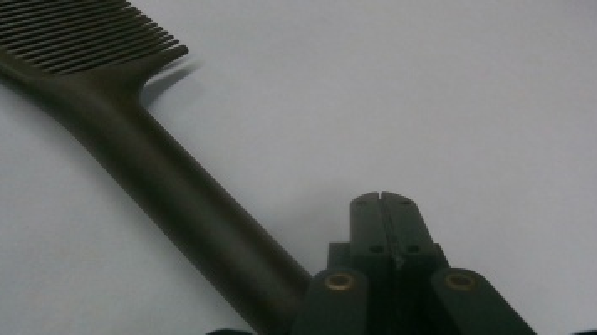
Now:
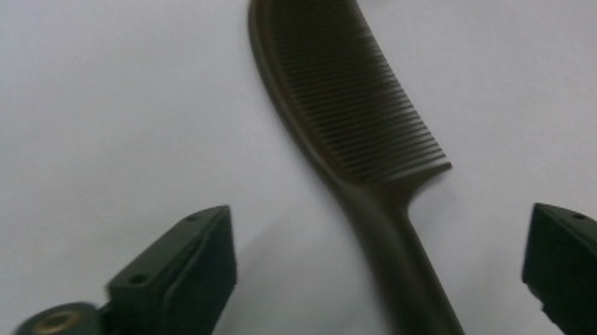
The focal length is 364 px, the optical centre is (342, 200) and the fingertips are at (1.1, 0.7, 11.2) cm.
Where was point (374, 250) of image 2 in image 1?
[100, 145]
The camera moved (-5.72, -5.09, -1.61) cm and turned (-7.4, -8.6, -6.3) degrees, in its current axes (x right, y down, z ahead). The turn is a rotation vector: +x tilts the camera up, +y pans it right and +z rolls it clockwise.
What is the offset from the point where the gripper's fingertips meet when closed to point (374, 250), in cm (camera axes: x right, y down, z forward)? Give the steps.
Same point in image 1: (100, 145)
Lens distortion: small
With the camera's turn undone = (100, 145) rotated by (7.4, 8.6, 6.3) degrees = (175, 80)
Shift in x = 175 − 374 = -199 px
Pixels from centre = 175 − 342 = -167 px
Depth = (focal length × move right − pixels from centre × move ahead) ÷ shift = (364 × (-5.72) − (-167) × (-1.61)) ÷ (-199) = (-2082.08 − 268.87) ÷ (-199) = -2350.95 ÷ (-199) = 11.8 cm
Right of the camera = (x − centre x) × depth ÷ focal length = (374 − 342) × 11.8 ÷ 364 = 1.0 cm
Down from the camera = (y − centre y) × depth ÷ focal length = (250 − 200) × 11.8 ÷ 364 = 1.6 cm
Offset = (right, down, depth) − fingertips = (1.0, 1.6, 11.8) − (1.1, 0.7, 11.2) = (-0.1, 0.9, 0.6) cm
Would the fingertips close on that exact spot? maybe
